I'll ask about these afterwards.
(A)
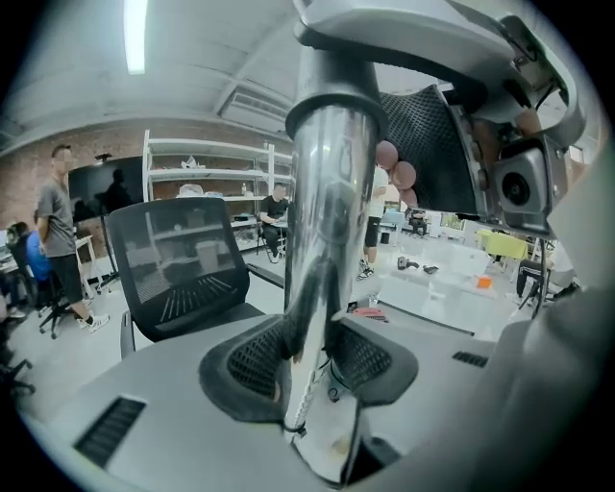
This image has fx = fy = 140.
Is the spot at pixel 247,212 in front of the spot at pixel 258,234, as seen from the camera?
no
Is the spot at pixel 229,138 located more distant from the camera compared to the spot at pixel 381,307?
yes
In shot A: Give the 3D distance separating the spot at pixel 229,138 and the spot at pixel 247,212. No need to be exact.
Close to 5ft.
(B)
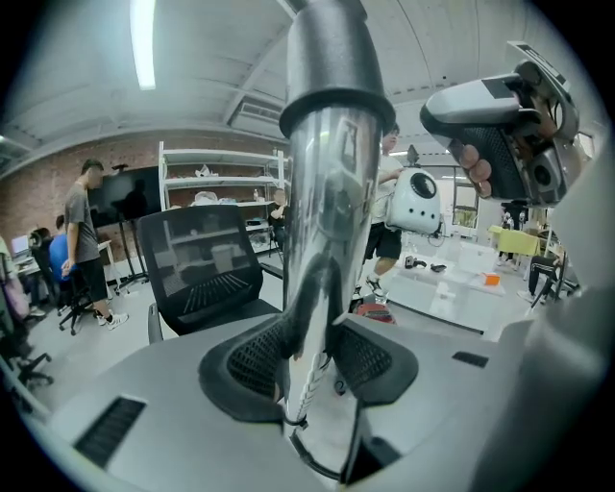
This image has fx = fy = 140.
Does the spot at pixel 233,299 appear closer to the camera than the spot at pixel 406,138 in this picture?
yes
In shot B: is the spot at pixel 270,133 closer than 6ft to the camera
no
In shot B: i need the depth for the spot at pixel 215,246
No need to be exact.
2ft.
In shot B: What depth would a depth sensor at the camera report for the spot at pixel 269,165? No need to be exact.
10ft, roughly.
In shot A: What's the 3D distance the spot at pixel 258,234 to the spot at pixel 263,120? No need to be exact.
Around 8ft.
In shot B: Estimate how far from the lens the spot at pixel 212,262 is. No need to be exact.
Roughly 2ft from the viewpoint.
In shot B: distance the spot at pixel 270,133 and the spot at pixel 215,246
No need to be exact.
They're about 11ft apart.
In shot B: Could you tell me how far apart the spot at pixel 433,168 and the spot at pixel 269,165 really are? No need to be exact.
Looks like 19ft.
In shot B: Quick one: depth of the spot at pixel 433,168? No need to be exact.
Maybe 13ft.
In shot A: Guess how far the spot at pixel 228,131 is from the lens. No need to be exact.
It's roughly 8ft from the lens.
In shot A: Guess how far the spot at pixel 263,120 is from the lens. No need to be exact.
Looks like 8ft.
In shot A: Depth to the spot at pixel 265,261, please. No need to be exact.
The depth is 8ft.
